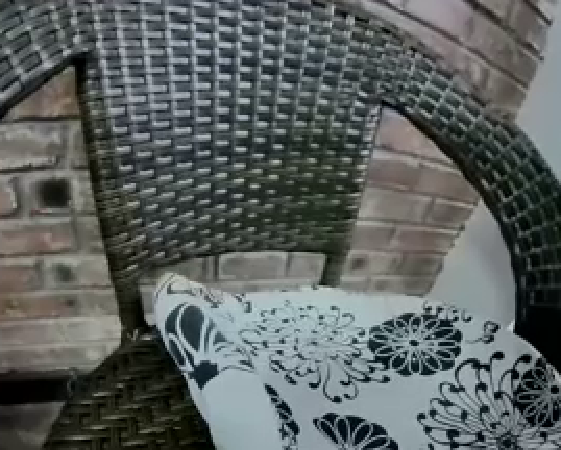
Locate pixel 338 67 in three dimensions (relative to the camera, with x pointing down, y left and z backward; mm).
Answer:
(-154, -56, -301)

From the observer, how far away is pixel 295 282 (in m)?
0.538

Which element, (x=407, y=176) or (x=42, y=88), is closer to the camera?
(x=42, y=88)

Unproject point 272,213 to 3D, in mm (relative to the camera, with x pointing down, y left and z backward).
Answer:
(-12, 8, -318)

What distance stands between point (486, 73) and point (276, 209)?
414 mm

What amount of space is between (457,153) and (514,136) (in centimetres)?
6.3

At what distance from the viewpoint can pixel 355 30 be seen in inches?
11.78

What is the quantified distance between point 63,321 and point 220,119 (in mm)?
399

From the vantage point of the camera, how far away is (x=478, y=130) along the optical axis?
30.2 centimetres

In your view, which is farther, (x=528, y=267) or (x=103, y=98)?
(x=528, y=267)

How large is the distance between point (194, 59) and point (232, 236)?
6.34 inches

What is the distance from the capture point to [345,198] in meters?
0.338

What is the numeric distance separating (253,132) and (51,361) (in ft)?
1.689

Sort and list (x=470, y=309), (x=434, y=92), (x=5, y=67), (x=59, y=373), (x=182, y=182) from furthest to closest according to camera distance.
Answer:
(x=470, y=309) → (x=59, y=373) → (x=434, y=92) → (x=182, y=182) → (x=5, y=67)

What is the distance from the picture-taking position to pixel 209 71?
254 mm

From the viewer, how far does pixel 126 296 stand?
249 mm

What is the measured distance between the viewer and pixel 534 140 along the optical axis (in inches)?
18.61

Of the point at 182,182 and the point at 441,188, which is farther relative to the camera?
the point at 441,188

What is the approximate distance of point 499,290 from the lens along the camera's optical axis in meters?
0.515

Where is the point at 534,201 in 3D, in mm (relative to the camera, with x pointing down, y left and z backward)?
(-35, -257, -278)

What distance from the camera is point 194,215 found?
27.8cm

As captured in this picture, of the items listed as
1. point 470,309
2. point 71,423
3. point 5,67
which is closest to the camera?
point 5,67

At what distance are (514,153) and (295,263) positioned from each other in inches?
13.50
